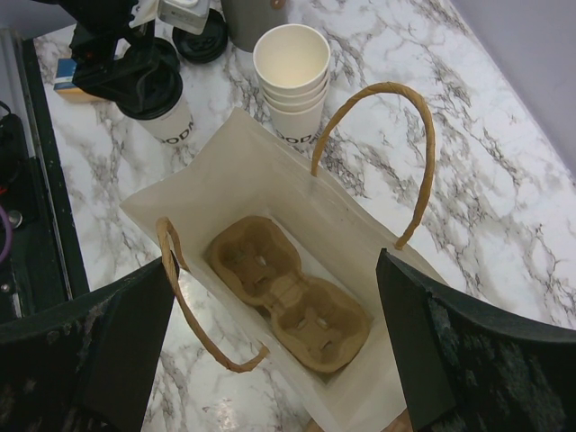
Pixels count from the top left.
Give me the depth of the point at 354,45. I need it in millimeters. No need to be exact.
595 millimeters
What is the distance between the camera and the point at 27,132? I need it in millimeters. No need to be exact.
583 millimeters
please estimate depth for the point at 473,193
I need it in millimeters. No need to be exact.
511 millimeters
Next: the point at 164,55 or the point at 121,316, which is closer to the camera?
The point at 121,316
Give the depth of the point at 371,148 relative to the camera. I need it in millimeters. No need to be exact.
539 millimeters
